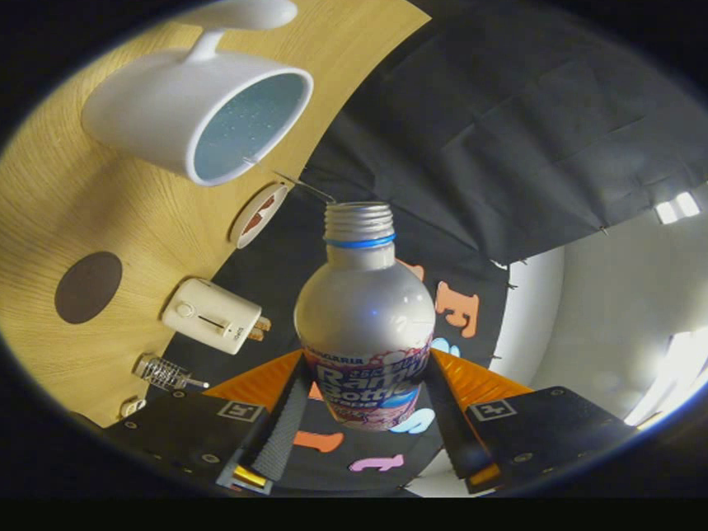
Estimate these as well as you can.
(1) Verify: width of the silver bottle seen at (363,306) > 10 cm?
Solution: no
(2) Looking at this photo, what's the depth of the silver bottle seen at (363,306) in cm? A rough figure will do.
Solution: roughly 10 cm
